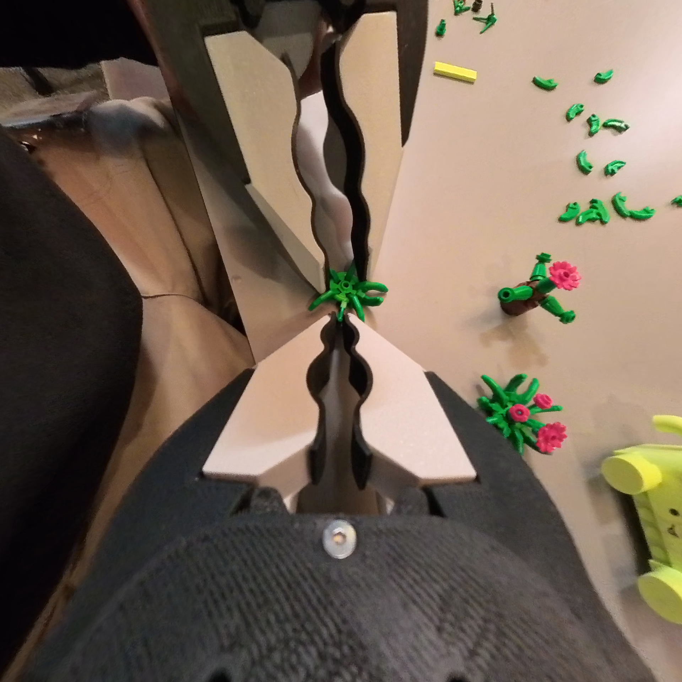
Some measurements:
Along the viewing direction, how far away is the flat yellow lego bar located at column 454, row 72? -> Estimated at 210 mm.
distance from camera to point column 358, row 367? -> The depth is 103 mm.
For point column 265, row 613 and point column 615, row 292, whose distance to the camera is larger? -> Farther: point column 615, row 292
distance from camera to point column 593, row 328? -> Approximately 172 mm.
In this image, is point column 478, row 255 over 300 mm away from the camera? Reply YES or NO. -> NO
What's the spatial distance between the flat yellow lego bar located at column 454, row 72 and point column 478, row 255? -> Roughly 148 mm in a straight line.
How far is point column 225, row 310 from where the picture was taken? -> I'd estimate 229 mm.
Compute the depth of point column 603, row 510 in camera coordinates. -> About 145 mm from the camera.
